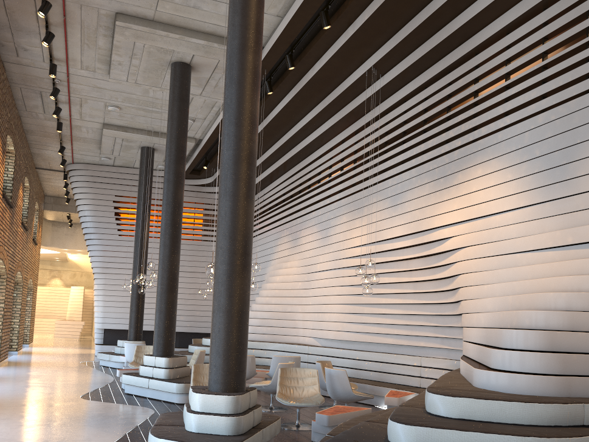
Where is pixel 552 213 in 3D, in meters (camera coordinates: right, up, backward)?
(2.85, 0.07, -6.01)

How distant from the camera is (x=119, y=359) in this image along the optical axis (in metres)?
13.3

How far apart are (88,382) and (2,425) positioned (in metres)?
4.41

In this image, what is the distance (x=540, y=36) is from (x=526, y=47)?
0.23m

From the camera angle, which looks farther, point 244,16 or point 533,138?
point 533,138

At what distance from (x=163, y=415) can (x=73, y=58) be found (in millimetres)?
7522

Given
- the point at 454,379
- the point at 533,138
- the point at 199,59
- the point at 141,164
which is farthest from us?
the point at 141,164

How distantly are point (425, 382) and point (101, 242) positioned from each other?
12.1 m

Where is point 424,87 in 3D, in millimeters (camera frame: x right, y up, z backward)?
(2075, 2119, -8852)

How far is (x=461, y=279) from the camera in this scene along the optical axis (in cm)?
734

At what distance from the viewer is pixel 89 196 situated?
56.6 feet

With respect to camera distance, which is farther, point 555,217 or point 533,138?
point 533,138

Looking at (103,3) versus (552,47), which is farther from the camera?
(103,3)

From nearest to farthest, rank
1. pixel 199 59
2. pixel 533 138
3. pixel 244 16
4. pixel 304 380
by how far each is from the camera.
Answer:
pixel 244 16
pixel 533 138
pixel 304 380
pixel 199 59

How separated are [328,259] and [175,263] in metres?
3.37

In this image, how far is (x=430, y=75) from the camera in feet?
28.0

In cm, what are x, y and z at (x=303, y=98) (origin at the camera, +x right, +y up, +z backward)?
(16, 238, -1079)

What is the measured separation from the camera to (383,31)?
833cm

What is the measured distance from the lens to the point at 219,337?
16.7ft

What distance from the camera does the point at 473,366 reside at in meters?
4.92

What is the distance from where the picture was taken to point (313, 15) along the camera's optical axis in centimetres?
855

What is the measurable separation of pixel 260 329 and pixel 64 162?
849 centimetres

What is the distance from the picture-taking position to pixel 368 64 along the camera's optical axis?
29.9 ft
